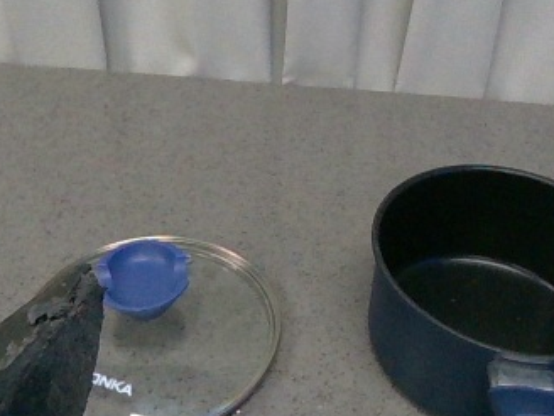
1. Along the gripper's pointing direction, how far is the fingertip plane from the lid at 190,325? Roughly is fine.
252mm forward.
2. Measured only along the gripper's pointing direction, how far away from the fingertips is the pot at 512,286? Roughly is fine.
Still 295mm.
3. Across and up/down, how far is the lid at 190,325 from where the TCP is pointing? Roughly is fine.
92mm left and 244mm down to line up with the lid at 190,325.
4. How far sideways must you move the gripper to be aligned with the pot? Roughly is fine.
Should be 131mm right.
